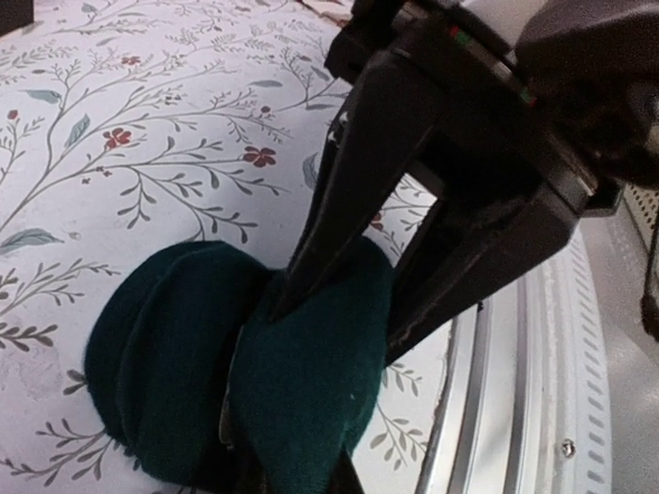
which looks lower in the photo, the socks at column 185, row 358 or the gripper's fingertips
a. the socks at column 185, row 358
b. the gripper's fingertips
b
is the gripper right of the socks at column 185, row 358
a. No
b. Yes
b
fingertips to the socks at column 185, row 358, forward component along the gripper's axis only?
1.7 cm
